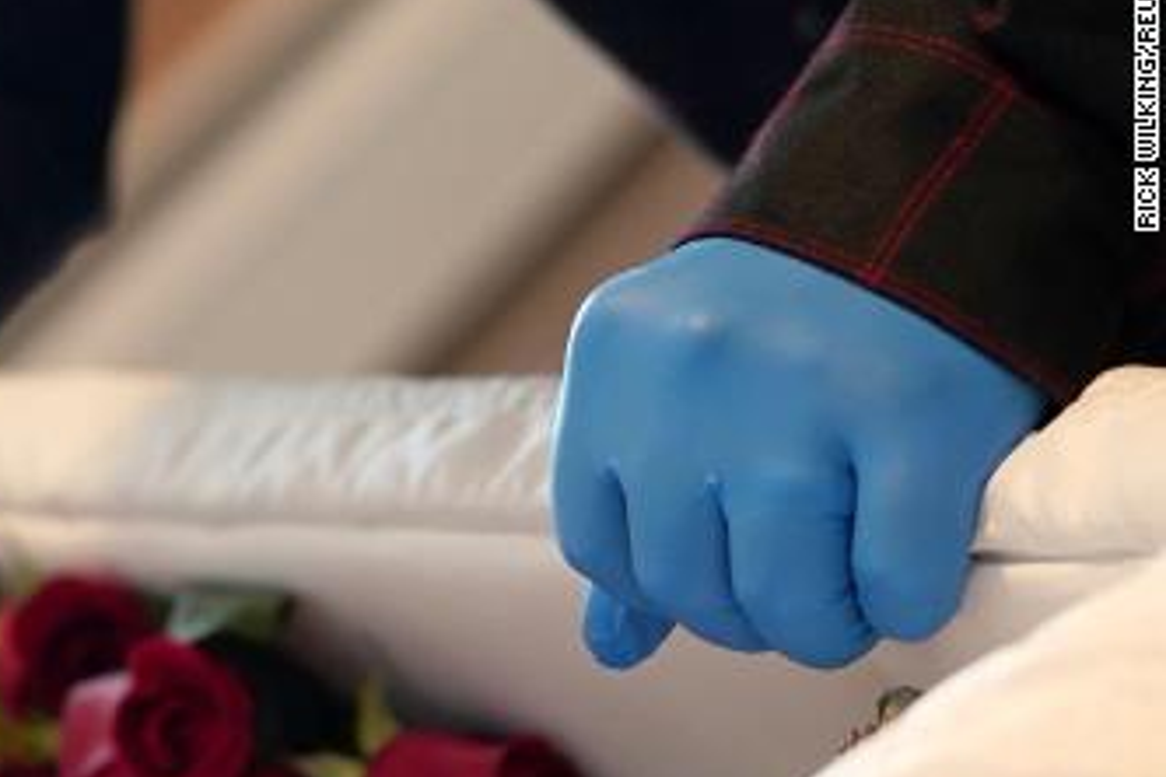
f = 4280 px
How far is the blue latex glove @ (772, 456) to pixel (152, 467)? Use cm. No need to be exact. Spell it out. twenty-eight centimetres
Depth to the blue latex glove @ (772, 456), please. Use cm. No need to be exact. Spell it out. eighty-six centimetres
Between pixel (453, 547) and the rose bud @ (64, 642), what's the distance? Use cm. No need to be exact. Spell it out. thirteen centimetres
